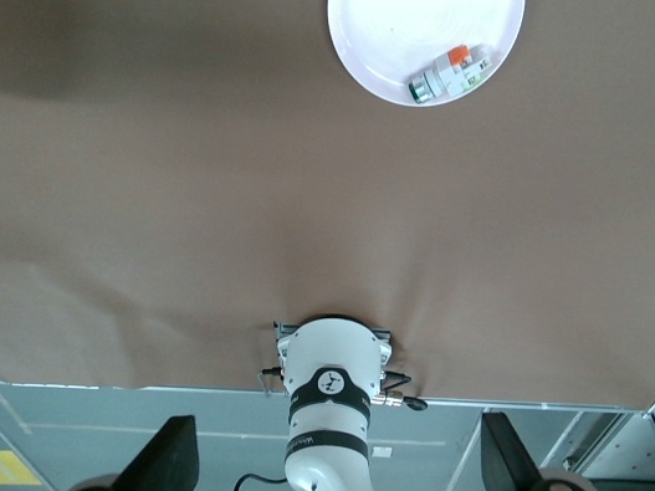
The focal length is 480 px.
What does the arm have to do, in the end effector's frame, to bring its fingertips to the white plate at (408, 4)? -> 5.0 cm right, 25.5 cm up, 32.7 cm forward
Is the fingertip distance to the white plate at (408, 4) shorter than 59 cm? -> yes
